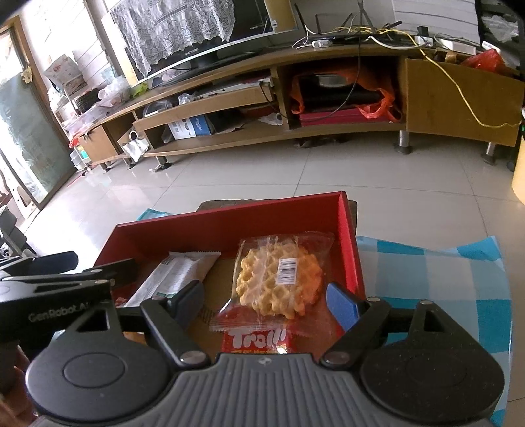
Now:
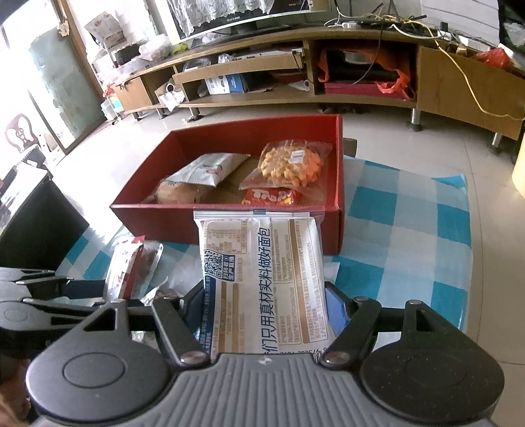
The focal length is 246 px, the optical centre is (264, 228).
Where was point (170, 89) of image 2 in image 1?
[133, 137]
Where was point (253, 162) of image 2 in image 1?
[227, 264]
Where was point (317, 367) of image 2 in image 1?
on the gripper
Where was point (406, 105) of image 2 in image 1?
[393, 127]
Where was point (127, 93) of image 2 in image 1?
[92, 143]
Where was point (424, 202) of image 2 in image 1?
[461, 303]
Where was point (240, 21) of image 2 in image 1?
[199, 53]
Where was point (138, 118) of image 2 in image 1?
[107, 169]
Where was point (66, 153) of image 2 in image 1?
[40, 209]
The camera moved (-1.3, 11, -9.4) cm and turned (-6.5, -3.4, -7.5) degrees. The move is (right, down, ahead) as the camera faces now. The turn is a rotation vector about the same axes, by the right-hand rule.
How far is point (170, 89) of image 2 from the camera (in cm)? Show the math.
Match in image 1: (133, 137)
Lens distortion: too large to triangulate
Estimated depth ≈ 121.0 cm
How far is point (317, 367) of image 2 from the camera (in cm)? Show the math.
Match in image 1: it moves with the camera, so can't triangulate
Estimated depth ≈ 5.3 cm
